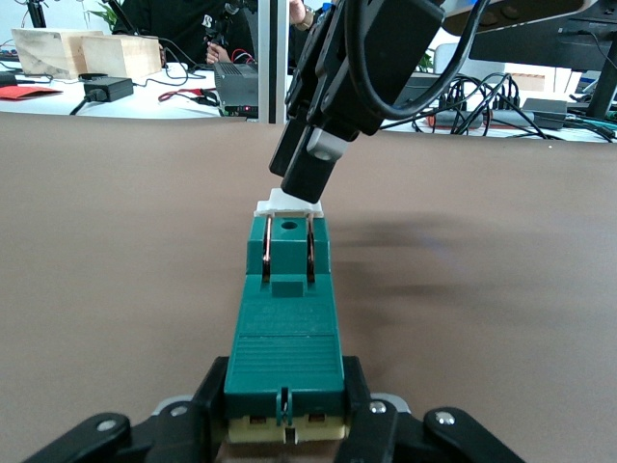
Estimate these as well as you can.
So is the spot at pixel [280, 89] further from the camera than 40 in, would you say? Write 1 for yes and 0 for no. 0
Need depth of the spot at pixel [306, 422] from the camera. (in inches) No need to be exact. about 5 in
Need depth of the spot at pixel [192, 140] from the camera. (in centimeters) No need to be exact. about 47 cm
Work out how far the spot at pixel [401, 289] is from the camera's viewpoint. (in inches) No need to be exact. about 9 in
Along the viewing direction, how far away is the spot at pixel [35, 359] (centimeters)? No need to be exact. about 17 cm
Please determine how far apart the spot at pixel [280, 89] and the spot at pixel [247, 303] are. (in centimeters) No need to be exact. about 43 cm
